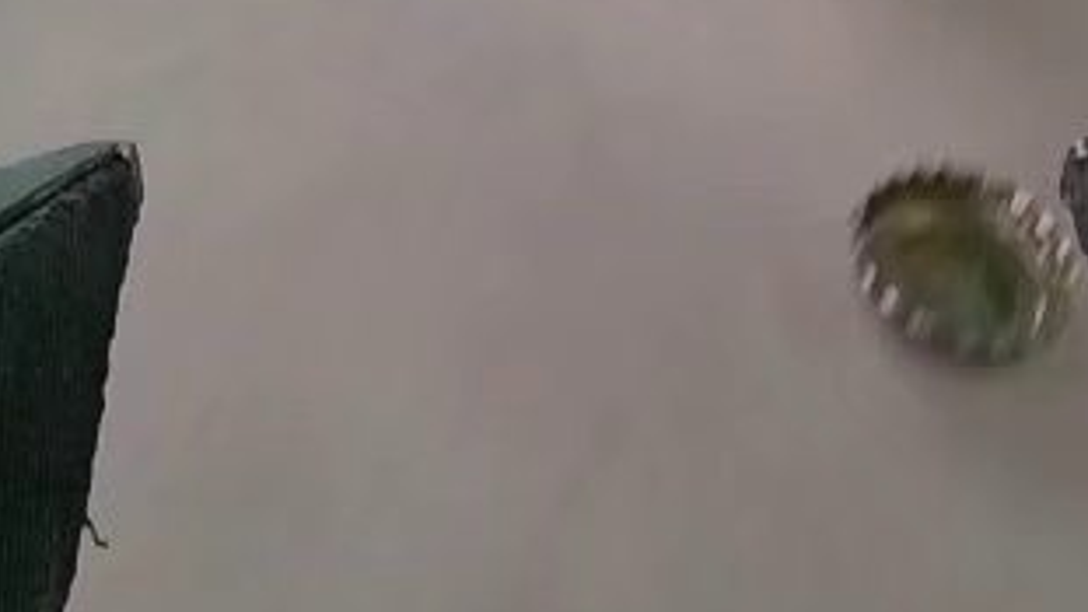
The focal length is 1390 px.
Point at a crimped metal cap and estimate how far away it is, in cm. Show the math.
Pixel: (967, 264)
Edges: (854, 225), (1067, 302)
Span in the image = √((1067 − 854)² + (302 − 225)²) = 226 px
Real span ≈ 2.7 cm
Distance from the camera = focal length × real span / span in the image = 1390 × 2.7 / 226 = 16.6 cm
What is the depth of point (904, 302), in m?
0.167
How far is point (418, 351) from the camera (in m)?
0.153
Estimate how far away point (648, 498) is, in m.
0.144
